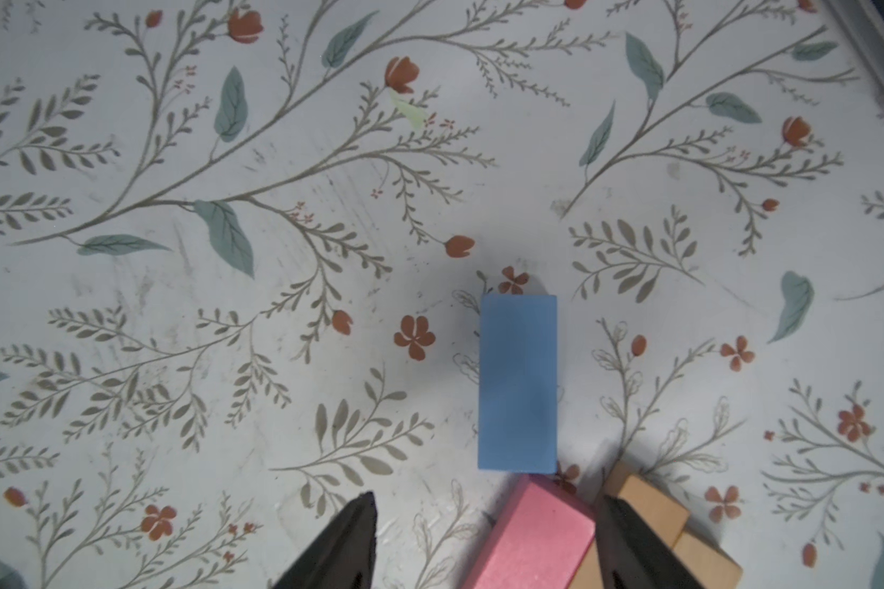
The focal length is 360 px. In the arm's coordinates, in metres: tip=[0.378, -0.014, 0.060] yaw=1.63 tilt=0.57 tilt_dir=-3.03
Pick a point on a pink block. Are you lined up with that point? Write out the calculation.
Pink block: at (540, 539)
Going straight down, the gripper lands at: (497, 473)
Gap right in the image: about 0.016 m
Gap up in the image: about -0.022 m
Image right, in the arm's axes = (cos(yaw), sin(yaw)) = (cos(1.63), sin(1.63)) = (-0.059, 0.998)
Image up, in the arm's axes = (-sin(yaw), cos(yaw)) = (-0.998, -0.059)
Move = gap right * image right + gap up * image up = 0.016 * (-0.059, 0.998) + (-0.022) * (-0.998, -0.059) = (0.021, 0.017) m
New position = tip + move = (0.378, -0.014) + (0.021, 0.017) = (0.399, 0.003) m
Length of the move = sqrt(0.021^2 + 0.017^2) = 0.027 m
Lined up (within 0.02 m)? 0.027 >= 0.02, so no
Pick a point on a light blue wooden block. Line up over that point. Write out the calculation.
Light blue wooden block: at (518, 318)
Going straight down, the gripper lands at: (497, 473)
Gap right in the image: about 0.008 m
Gap up in the image: about 0.053 m
Image right, in the arm's axes = (cos(yaw), sin(yaw)) = (cos(1.63), sin(1.63)) = (-0.059, 0.998)
Image up, in the arm's axes = (-sin(yaw), cos(yaw)) = (-0.998, -0.059)
Move = gap right * image right + gap up * image up = 0.008 * (-0.059, 0.998) + 0.053 * (-0.998, -0.059) = (-0.053, 0.005) m
New position = tip + move = (0.378, -0.014) + (-0.053, 0.005) = (0.325, -0.009) m
Length of the move = sqrt((-0.053)^2 + 0.005^2) = 0.053 m
Lined up already (within 0.02 m)? 0.053 >= 0.02, so no
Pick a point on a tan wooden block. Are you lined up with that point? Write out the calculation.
Tan wooden block: at (711, 565)
Going straight down, the gripper lands at: (497, 473)
Gap right in the image: about 0.075 m
Gap up in the image: about -0.029 m
Image right, in the arm's axes = (cos(yaw), sin(yaw)) = (cos(1.63), sin(1.63)) = (-0.059, 0.998)
Image up, in the arm's axes = (-sin(yaw), cos(yaw)) = (-0.998, -0.059)
Move = gap right * image right + gap up * image up = 0.075 * (-0.059, 0.998) + (-0.029) * (-0.998, -0.059) = (0.025, 0.077) m
New position = tip + move = (0.378, -0.014) + (0.025, 0.077) = (0.403, 0.063) m
Length of the move = sqrt(0.025^2 + 0.077^2) = 0.081 m
Lined up (within 0.02 m)? 0.081 >= 0.02, so no
